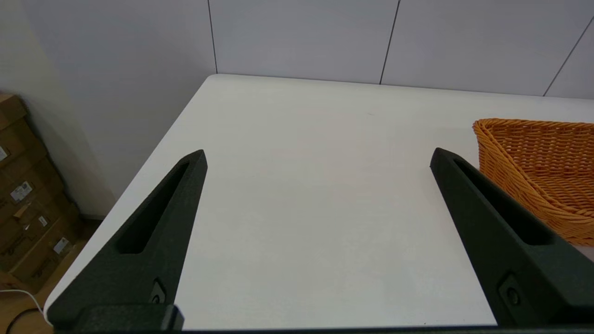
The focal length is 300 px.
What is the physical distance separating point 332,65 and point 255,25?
0.588 feet

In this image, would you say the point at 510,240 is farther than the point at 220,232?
No

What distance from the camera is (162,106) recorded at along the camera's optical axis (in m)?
0.730

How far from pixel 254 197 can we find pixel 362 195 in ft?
0.465

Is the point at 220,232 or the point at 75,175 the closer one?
the point at 220,232

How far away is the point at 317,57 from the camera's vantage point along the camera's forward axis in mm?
636

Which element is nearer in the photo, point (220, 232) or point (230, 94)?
point (220, 232)

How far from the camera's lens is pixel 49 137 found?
0.818 meters

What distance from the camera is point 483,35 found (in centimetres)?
60.1

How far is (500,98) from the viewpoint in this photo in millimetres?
669

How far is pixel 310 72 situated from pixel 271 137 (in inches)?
9.94

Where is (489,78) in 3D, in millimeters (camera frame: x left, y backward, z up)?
(-420, -663, 207)

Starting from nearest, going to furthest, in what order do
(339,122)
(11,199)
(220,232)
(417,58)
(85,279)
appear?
(85,279) < (220,232) < (339,122) < (417,58) < (11,199)

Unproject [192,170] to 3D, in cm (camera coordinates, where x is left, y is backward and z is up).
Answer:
(3.7, -10.3, 0.0)

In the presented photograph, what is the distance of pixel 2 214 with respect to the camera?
0.809 m

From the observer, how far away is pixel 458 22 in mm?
585

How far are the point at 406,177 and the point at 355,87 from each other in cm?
29.0

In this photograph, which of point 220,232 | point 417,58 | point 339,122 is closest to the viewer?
point 220,232

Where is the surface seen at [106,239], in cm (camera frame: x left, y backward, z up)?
(20.6, -31.4, -7.3)

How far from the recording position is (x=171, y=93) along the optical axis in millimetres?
705

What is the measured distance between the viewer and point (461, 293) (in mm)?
301

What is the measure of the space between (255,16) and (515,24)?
516 millimetres

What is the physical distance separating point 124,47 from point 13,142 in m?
0.460
